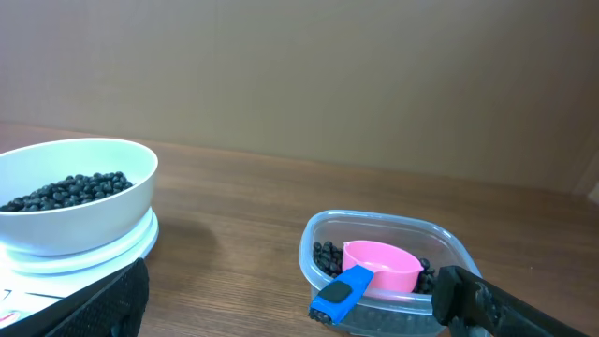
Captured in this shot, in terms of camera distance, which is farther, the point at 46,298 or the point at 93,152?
the point at 93,152

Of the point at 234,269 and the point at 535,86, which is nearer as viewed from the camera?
the point at 234,269

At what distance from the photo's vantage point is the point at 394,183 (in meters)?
0.584

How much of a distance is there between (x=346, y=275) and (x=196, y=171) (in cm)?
38.6

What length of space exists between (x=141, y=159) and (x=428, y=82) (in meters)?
0.494

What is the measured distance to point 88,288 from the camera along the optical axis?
0.238ft

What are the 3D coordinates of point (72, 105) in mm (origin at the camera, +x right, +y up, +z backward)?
(-478, 134, -642)

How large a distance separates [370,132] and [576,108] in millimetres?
373

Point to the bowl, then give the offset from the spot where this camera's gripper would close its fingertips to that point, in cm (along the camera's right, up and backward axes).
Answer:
(84, 220), offset (-18.4, -1.1, -16.7)

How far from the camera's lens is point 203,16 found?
0.545 metres

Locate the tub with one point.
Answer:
(375, 225)

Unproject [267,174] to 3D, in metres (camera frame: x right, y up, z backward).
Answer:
(-0.054, -0.012, -0.561)

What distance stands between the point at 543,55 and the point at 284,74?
0.456 meters

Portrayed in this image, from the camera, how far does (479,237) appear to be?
0.447m

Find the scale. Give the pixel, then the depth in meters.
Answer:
(103, 257), 0.294 meters

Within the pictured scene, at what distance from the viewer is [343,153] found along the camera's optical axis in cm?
63.3

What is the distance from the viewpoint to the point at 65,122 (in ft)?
2.165

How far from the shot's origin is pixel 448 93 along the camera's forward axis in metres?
0.562

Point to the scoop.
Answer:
(380, 265)

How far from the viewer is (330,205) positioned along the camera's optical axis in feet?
1.599

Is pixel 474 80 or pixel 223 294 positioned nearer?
pixel 223 294
